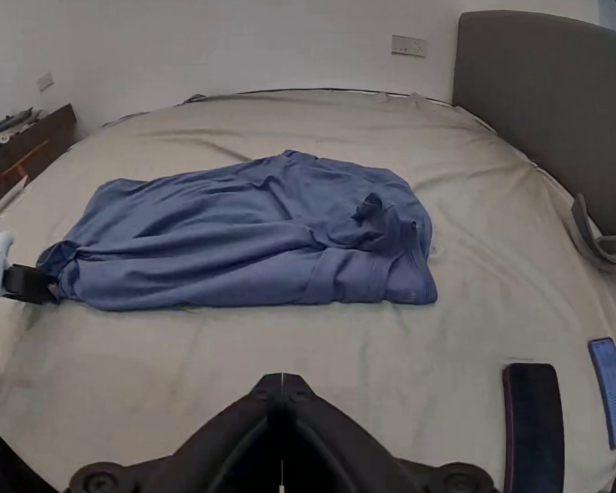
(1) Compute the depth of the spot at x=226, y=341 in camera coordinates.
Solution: approx. 9.1 inches
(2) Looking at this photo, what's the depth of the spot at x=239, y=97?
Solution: approx. 40.9 inches
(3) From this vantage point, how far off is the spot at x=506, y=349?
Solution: approx. 8.7 inches
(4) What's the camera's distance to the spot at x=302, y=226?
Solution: approx. 12.8 inches
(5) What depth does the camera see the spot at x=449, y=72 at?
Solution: approx. 40.7 inches
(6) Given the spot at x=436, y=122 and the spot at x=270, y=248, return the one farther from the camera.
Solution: the spot at x=436, y=122
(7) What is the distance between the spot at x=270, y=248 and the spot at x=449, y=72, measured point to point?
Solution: approx. 54.8 inches
